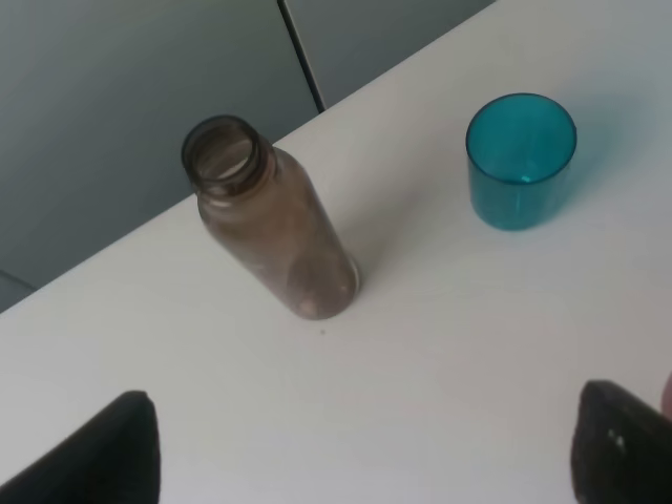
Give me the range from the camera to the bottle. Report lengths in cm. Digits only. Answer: 33.8
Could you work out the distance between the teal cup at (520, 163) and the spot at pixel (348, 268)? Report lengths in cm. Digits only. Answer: 15.2
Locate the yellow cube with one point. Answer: Yellow cube not found.
